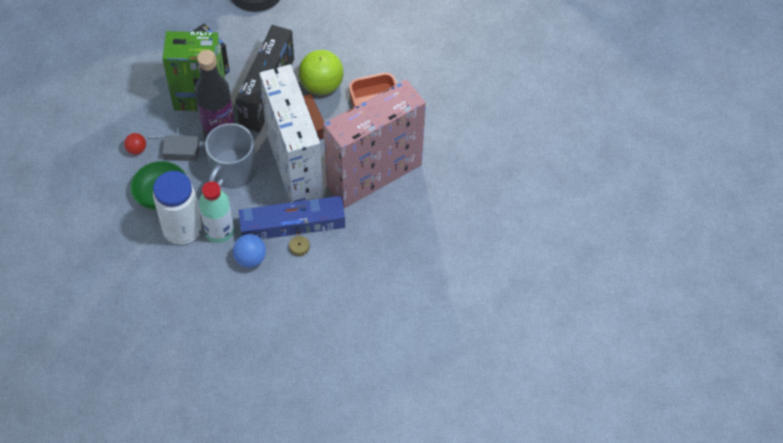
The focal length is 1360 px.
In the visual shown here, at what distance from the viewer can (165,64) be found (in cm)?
237.7

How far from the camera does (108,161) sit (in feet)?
8.030

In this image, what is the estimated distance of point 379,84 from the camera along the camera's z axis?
8.318ft

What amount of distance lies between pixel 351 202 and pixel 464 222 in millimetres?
204

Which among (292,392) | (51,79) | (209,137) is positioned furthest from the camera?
(51,79)

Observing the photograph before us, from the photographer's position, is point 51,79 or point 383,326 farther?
point 51,79

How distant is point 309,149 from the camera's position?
2247 millimetres

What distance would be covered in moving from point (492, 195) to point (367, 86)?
0.322 metres

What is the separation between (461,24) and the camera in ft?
8.566

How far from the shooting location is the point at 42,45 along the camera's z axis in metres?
2.572

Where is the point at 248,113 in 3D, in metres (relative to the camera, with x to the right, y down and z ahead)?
(-0.256, -0.193, 2.438)

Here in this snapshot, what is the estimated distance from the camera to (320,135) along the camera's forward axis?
96.98 inches

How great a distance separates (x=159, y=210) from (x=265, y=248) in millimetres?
191

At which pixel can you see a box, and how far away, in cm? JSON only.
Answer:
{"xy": [293, 218], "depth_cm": 235.1}

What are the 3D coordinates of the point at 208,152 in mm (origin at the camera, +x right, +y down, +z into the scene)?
(-318, -120, 2360)

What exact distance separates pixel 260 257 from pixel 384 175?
26.8 centimetres

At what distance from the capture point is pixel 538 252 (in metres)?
2.368
